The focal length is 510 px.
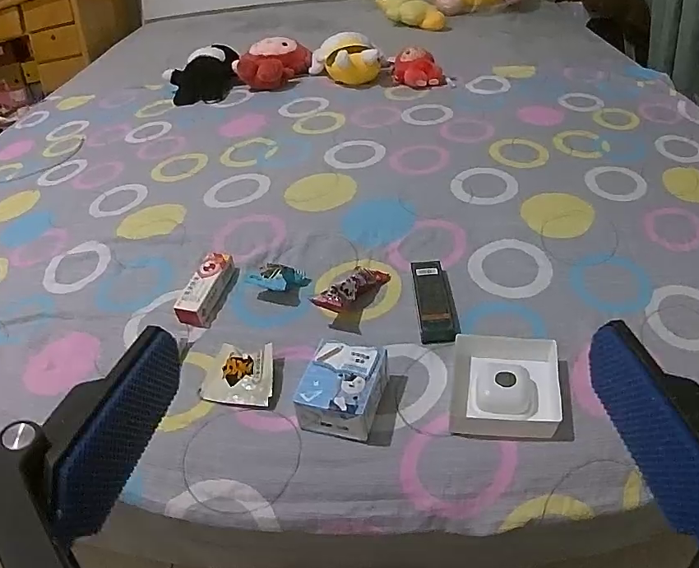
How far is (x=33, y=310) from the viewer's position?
590 millimetres

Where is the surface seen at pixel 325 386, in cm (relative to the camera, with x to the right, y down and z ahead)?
(-2.2, 9.0, 43.6)

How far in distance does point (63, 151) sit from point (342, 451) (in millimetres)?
935

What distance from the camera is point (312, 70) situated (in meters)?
1.19

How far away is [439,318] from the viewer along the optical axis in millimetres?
525

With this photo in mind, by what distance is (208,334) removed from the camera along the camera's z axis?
0.55m

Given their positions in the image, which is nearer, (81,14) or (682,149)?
(682,149)

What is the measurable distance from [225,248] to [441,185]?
33.3 centimetres

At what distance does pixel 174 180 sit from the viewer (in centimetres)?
83.2

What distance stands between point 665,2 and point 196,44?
5.217 feet

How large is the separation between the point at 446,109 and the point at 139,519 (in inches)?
35.36

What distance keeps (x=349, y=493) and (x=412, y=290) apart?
0.26 m

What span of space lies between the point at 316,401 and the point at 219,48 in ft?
3.57

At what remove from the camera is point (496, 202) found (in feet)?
2.31

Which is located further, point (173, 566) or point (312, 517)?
point (173, 566)

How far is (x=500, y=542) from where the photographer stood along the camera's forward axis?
0.39m

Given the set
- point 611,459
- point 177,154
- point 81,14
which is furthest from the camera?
point 81,14

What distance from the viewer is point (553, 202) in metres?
0.69

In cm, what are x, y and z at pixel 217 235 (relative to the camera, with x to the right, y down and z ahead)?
(-18.6, -6.4, 69.6)

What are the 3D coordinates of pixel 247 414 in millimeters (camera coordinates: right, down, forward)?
(-97, 126, 468)

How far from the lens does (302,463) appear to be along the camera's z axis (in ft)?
1.40

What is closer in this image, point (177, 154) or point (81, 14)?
point (177, 154)

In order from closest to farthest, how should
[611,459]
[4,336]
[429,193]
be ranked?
[611,459] < [4,336] < [429,193]
